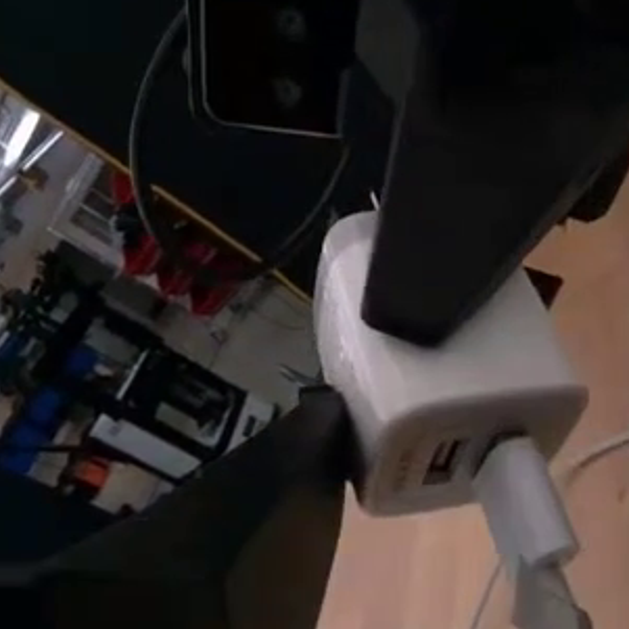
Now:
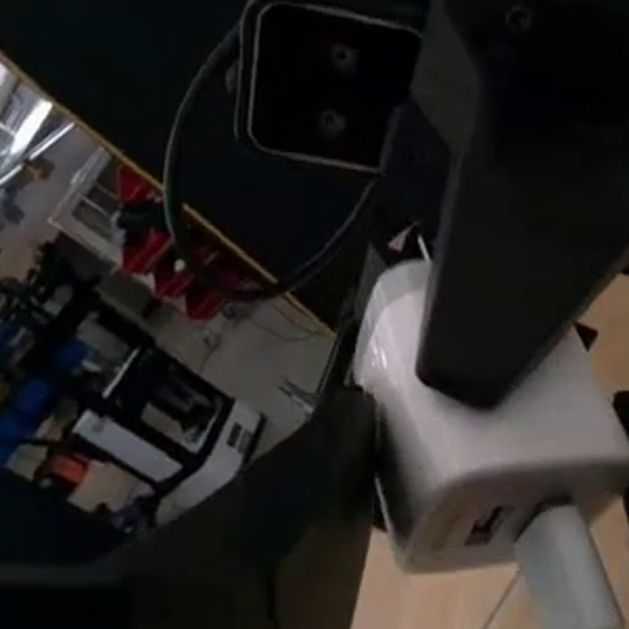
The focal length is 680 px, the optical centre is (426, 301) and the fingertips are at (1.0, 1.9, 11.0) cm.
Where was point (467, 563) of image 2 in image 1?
[429, 504]
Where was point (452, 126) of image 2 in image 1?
[392, 80]
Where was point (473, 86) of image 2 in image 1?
[411, 37]
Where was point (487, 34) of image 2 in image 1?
out of view
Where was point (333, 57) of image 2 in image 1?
[281, 23]
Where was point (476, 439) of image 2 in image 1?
[424, 375]
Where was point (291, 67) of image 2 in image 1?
[239, 36]
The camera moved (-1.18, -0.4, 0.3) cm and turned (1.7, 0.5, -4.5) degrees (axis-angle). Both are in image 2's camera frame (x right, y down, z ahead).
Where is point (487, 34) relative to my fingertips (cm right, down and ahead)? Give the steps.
In image 1: out of view, so can't triangulate
Depth ≈ 12.5 cm
Right of the camera = (x - centre x) * depth / focal length = (487 - 426) * 12.5 / 680 = 1.1 cm
Down from the camera = (y - centre y) * depth / focal length = (34 - 301) * 12.5 / 680 = -4.9 cm
Offset = (right, down, depth) - fingertips = (1.1, -4.9, 12.5) - (1.0, 1.9, 11.0) = (0.1, -6.8, 1.5) cm
If I closed now, would that point be between the fingertips? no
